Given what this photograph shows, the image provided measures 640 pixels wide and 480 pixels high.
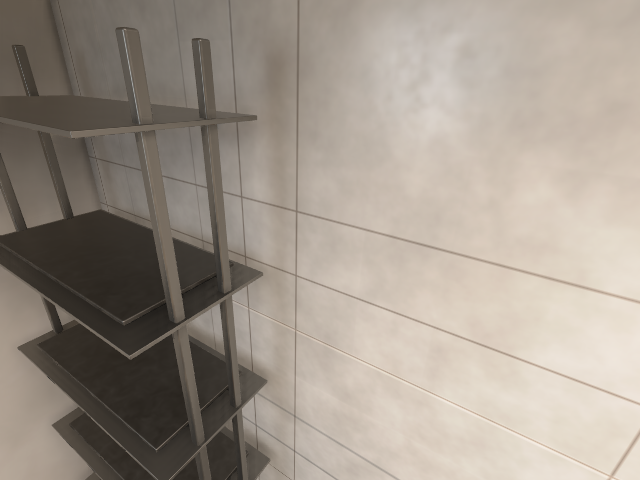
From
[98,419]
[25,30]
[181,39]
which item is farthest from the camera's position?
[25,30]

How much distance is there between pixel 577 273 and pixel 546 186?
185 millimetres

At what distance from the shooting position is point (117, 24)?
113.6 cm

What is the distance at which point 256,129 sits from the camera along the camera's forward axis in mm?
974

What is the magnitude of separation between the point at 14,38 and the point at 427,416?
191.4cm

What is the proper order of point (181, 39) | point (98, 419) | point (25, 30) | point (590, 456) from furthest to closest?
point (25, 30) > point (98, 419) > point (181, 39) > point (590, 456)

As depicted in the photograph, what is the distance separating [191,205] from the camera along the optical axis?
49.57 inches

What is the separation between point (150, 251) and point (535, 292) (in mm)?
1092

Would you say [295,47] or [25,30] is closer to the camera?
[295,47]

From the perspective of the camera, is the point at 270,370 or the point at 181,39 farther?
the point at 270,370

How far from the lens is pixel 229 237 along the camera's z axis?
1205 millimetres

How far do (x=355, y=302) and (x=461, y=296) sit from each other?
30.2cm

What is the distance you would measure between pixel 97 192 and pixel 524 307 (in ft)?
5.83

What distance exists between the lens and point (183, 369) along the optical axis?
90.7cm

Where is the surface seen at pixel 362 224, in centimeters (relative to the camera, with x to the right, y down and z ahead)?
(11.2, -4.1, 89.3)

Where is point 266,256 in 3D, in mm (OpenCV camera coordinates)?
(-179, 55, 1135)

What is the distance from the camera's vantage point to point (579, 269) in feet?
2.18

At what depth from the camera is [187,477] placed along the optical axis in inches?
53.99

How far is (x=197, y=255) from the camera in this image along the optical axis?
1.10 m

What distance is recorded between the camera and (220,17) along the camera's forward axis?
90.9 centimetres

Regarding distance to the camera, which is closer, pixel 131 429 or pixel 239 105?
pixel 239 105

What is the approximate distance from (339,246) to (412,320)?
280mm

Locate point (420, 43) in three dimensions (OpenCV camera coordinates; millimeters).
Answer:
(200, -392, 677)
